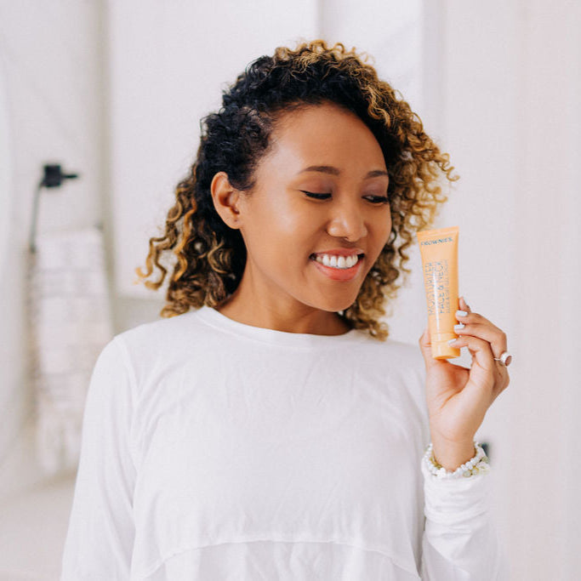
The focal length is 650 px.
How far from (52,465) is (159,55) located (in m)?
0.71

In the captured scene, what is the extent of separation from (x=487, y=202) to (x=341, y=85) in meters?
0.51

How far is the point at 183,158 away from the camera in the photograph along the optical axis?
1100mm

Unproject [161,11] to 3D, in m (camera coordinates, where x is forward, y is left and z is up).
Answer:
(1.09, 0.22, 0.47)

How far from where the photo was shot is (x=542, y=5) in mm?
1015

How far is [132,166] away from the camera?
3.77 feet

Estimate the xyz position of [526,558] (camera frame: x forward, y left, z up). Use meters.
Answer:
(1.12, -0.41, -0.46)

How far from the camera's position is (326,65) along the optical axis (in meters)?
0.65

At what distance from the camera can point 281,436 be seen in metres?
0.64

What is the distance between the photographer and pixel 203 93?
3.54 ft

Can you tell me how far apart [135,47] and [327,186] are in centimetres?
68

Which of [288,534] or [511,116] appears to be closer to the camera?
[288,534]

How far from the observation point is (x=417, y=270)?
38.4 inches

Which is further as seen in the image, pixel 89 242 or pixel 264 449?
pixel 89 242

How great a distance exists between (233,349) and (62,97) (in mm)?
658

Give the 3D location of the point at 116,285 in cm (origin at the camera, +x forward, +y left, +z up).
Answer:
(120, 32, 1)

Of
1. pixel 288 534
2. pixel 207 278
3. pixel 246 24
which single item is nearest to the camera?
pixel 288 534

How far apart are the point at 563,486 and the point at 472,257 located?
39cm

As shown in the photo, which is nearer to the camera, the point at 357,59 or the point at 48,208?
the point at 357,59

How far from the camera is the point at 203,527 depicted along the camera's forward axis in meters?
0.61

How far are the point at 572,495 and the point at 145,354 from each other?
724 mm

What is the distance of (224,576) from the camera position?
620 millimetres

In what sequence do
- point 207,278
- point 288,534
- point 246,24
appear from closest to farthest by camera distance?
1. point 288,534
2. point 207,278
3. point 246,24
